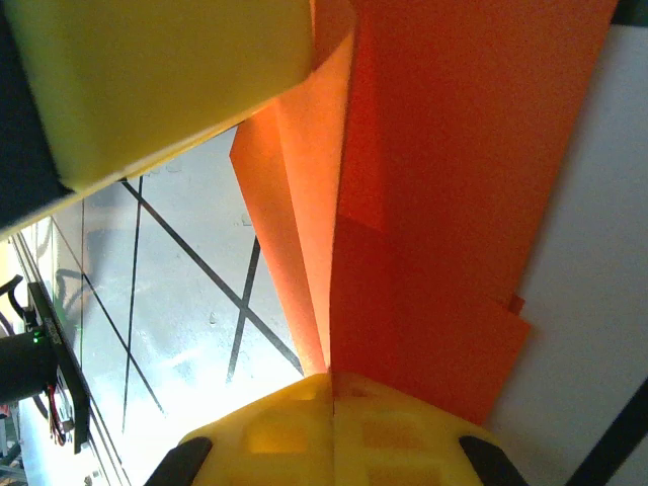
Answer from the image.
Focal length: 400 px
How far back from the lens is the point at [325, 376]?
Roughly 87 mm.

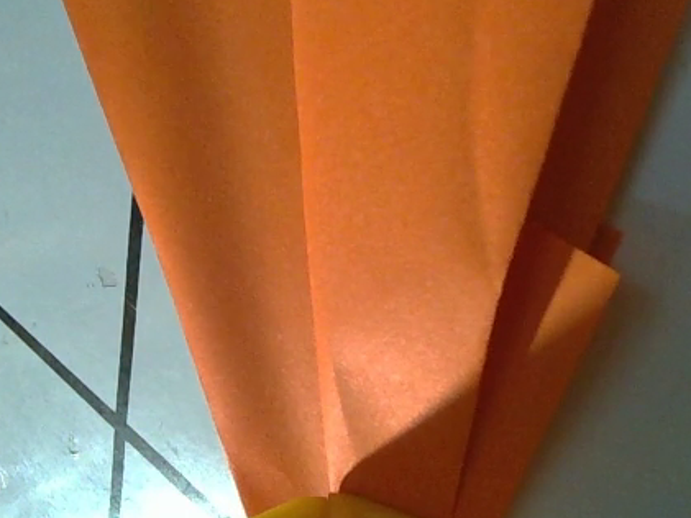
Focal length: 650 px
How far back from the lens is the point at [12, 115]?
Roughly 136 mm.

